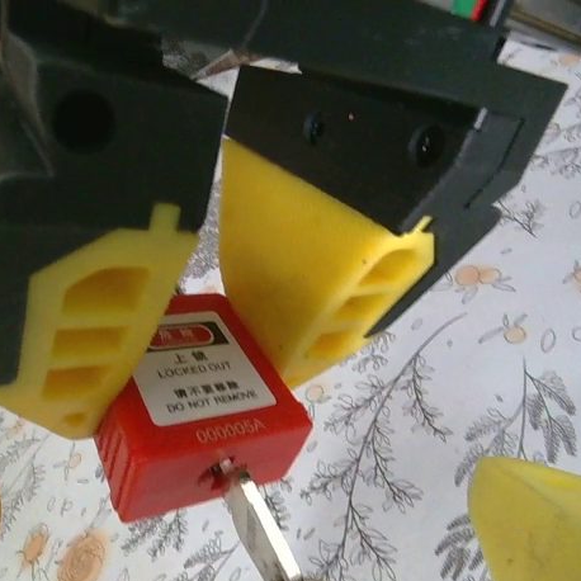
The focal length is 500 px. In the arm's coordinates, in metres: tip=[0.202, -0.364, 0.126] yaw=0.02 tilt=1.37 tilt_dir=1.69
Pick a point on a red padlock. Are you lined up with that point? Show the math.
Red padlock: pixel (201, 425)
Where the gripper would land, going straight down: (233, 486)
Error right in the image ≈ 0.001 m
Error up in the image ≈ 0.004 m
Image right, in the arm's axes = (cos(yaw), sin(yaw)) = (cos(0.02), sin(0.02)) = (1.000, 0.020)
Image up, in the arm's axes = (-sin(yaw), cos(yaw)) = (-0.020, 1.000)
Move = error right · image right + error up · image up = 0.001 · (1.000, 0.020) + 0.004 · (-0.020, 1.000) = (0.001, 0.004) m
Target = tip + move = (0.202, -0.364) + (0.001, 0.004) = (0.203, -0.360) m
Length of the move = √(0.001² + 0.004²) = 0.004 m
Lined up (within 0.02 m)? 0.004 < 0.02, so yes
